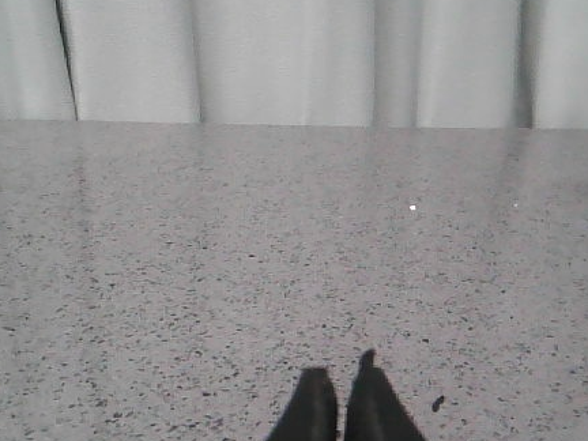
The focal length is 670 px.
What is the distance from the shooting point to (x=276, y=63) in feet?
1.969

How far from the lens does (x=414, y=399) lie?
0.255 m

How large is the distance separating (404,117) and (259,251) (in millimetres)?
310

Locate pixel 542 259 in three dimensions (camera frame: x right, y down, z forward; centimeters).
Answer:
(13.9, 2.2, 36.7)

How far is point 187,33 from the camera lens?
586mm

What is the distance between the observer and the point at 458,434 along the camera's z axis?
0.778 feet

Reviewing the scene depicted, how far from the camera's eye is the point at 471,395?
257 mm

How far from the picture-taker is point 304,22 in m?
0.573

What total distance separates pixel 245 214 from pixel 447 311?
0.155m

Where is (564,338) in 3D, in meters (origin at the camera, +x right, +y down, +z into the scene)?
(0.121, 0.053, 0.293)

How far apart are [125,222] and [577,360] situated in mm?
262

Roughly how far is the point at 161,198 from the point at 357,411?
366 millimetres

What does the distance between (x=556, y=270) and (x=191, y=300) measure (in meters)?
0.193

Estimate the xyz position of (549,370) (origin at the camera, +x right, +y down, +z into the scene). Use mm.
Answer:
(105, 62, 271)

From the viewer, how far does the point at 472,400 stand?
0.834ft

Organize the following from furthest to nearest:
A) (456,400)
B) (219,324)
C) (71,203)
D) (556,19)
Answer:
(556,19) → (71,203) → (219,324) → (456,400)

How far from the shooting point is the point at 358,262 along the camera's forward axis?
0.362 m

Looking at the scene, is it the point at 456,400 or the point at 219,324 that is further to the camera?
the point at 219,324

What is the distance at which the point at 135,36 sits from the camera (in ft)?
1.885

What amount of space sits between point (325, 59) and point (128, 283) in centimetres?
32.0

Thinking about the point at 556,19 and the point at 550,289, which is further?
the point at 556,19

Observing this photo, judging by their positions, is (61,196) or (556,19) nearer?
(61,196)

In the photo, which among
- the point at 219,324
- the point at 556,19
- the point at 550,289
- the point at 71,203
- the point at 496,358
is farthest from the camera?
the point at 556,19
